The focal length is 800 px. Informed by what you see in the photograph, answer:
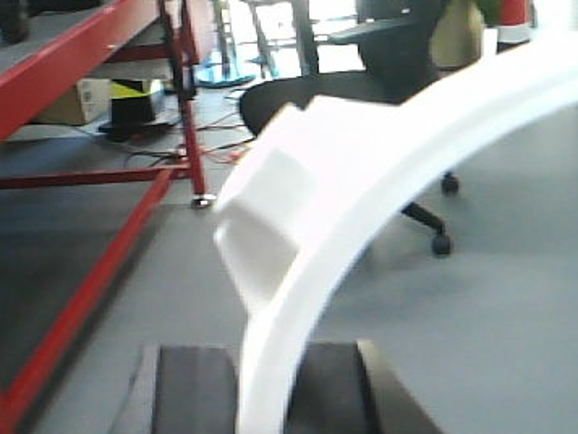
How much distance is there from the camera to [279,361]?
9.0 centimetres

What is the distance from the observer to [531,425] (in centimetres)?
160.5

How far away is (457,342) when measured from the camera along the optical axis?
1.86m

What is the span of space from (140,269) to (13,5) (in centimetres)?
89.2

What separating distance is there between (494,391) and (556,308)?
32.4 centimetres

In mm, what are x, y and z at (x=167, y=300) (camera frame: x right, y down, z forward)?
(-330, 227, 2180)

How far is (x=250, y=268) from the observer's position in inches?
4.11

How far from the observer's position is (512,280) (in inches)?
80.04

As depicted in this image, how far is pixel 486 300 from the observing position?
78.01 inches

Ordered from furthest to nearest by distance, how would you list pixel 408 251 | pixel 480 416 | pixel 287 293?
pixel 408 251
pixel 480 416
pixel 287 293

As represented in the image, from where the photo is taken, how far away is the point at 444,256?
217.7 cm

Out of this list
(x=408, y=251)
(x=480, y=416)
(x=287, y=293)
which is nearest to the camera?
(x=287, y=293)

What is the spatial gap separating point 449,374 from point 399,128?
1.74 meters

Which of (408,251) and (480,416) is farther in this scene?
(408,251)

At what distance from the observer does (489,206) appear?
238.7 centimetres

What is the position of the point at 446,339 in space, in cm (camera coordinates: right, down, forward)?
(35.7, 27.9, 186.8)

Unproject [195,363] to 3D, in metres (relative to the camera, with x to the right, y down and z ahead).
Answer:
(-0.012, 0.018, 0.101)

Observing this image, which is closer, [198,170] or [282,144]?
[282,144]

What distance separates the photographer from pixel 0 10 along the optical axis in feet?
5.65

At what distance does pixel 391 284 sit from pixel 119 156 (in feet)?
4.76

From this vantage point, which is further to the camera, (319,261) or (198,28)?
(198,28)

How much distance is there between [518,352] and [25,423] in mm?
1109

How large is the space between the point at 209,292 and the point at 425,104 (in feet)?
6.96
